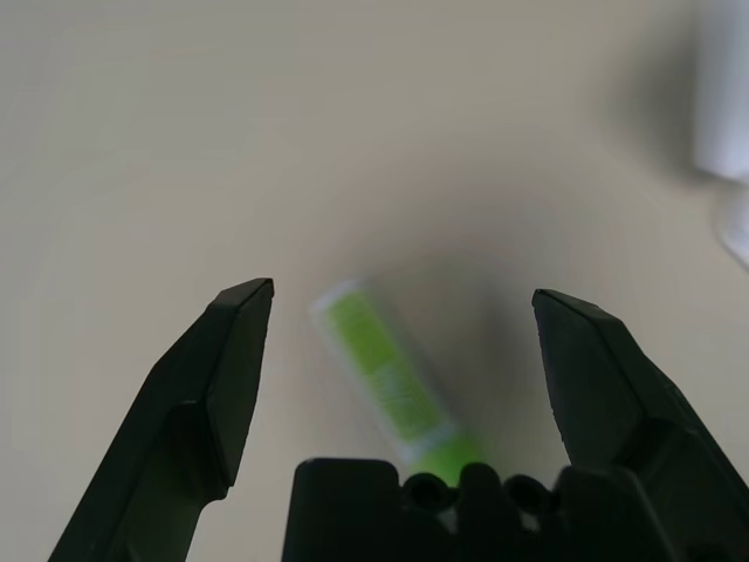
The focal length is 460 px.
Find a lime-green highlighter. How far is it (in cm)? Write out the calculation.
Location: (433, 444)
Endpoints: (371, 403), (418, 370)
Apparent size = sqrt((418 - 371)^2 + (403 - 370)^2) = 57 px
Actual size: about 2.3 cm
Distance = focal length * actual size / apparent size = 460 * 2.3 / 57 = 18.6 cm
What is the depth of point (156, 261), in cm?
24.2
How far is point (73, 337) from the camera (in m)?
0.25
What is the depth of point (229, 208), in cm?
23.3
